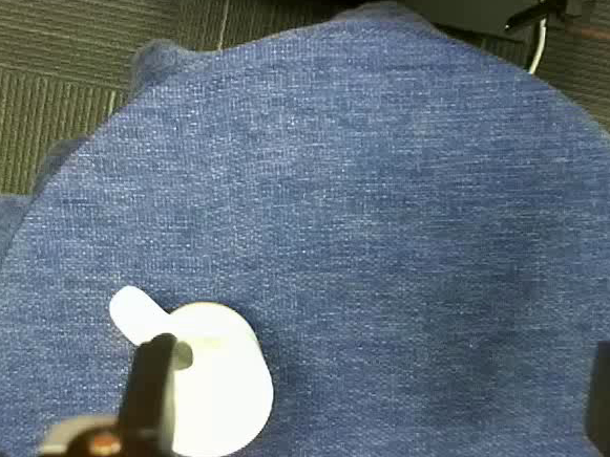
Q: What's nearer the camera in this picture, the round desk @ (396, 168) or pixel (54, 123)?
A: pixel (54, 123)
B: the round desk @ (396, 168)
A: B
Q: How far away does pixel (546, 107) sit from the point where this was shot?
A: 16.1 in
B: 24.8 in
A: B
Q: How far into the scene is pixel (298, 401), counting from the camera?
A: 24.5 in
B: 34.8 in
A: A
Q: What's the distance to pixel (407, 367) from the camera position?
A: 57.5 in
B: 25.0 in
C: 37.9 in
A: B
Q: Estimate the camera's range to pixel (343, 333).
A: 48.3 in
B: 24.6 in
C: 95.0 in
D: 186.7 in
A: B
Q: Give me the range from the camera to pixel (341, 201).
A: 35.6 in
B: 24.1 in
A: B
Q: Distance between the round desk @ (396, 168) and pixel (343, 333) please
A: 5.4 in
B: 3.4 in
A: A
